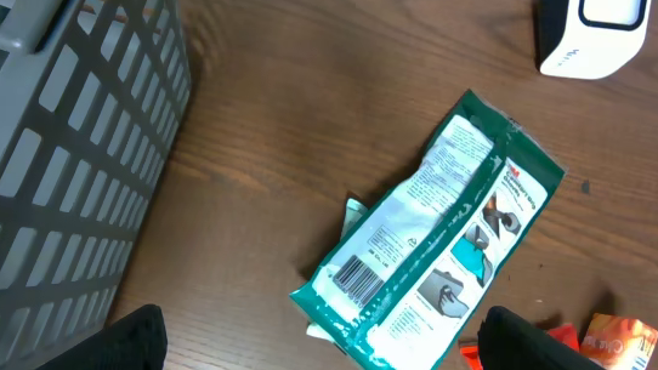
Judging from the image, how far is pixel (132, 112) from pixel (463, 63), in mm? Close to 357 mm.
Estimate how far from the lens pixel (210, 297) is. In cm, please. It's 36.2 cm away.
